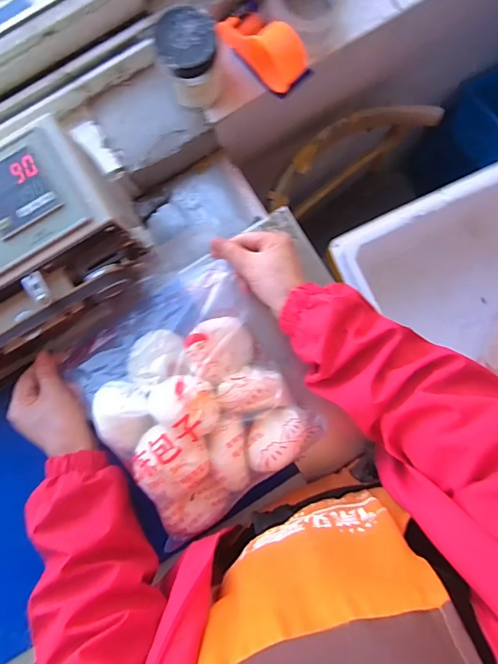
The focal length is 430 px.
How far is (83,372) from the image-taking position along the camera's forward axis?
49.0 centimetres

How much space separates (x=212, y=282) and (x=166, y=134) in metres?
0.30

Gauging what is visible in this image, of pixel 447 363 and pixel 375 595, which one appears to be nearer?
pixel 375 595

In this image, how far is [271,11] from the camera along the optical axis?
587mm

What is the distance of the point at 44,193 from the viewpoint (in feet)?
1.40

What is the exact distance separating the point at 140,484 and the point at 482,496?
315 millimetres

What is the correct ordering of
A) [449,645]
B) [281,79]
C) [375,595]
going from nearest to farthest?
[449,645], [375,595], [281,79]

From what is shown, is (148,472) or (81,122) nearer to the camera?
(148,472)

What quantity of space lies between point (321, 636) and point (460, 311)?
3.086 ft

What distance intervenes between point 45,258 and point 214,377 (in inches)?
8.17

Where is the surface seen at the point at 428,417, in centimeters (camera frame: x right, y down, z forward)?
(15.3, 7.2, 36.1)

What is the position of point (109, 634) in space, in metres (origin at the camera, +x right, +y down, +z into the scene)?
(-0.119, 0.257, 0.380)

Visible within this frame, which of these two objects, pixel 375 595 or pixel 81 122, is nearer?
pixel 375 595

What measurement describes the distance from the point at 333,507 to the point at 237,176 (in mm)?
527

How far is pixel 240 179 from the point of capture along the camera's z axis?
2.312 feet

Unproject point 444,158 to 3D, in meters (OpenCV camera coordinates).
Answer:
(0.518, -0.460, 1.097)

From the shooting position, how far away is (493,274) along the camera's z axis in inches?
37.95

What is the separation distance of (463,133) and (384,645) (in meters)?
1.15

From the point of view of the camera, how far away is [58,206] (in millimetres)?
429

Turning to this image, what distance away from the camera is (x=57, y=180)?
0.43 meters

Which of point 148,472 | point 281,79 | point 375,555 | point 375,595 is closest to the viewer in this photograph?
point 375,595

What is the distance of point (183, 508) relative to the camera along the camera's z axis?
460 mm

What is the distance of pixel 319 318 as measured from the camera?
40.8 centimetres
